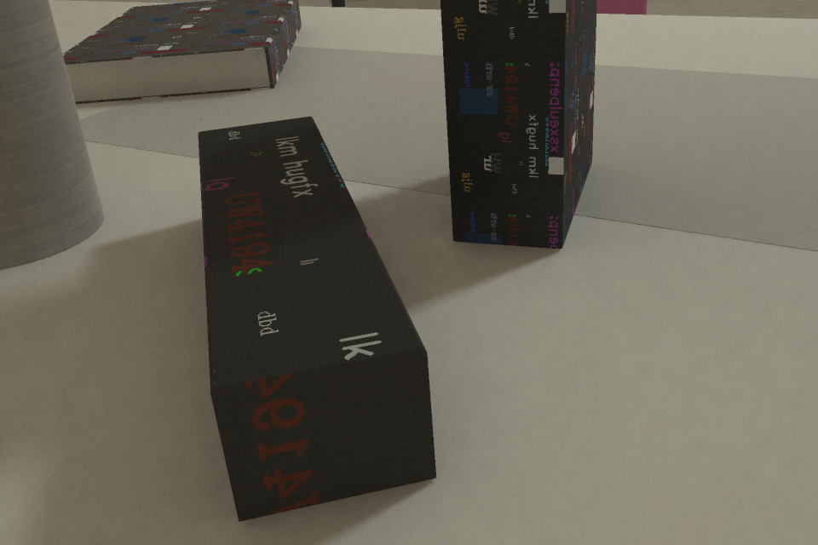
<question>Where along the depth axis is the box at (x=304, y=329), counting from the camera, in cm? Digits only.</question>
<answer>19.0</answer>
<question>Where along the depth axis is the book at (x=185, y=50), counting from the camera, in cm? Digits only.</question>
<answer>51.8</answer>
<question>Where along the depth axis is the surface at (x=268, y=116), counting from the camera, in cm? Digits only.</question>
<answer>47.0</answer>
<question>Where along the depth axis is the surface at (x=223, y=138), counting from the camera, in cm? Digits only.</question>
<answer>32.1</answer>
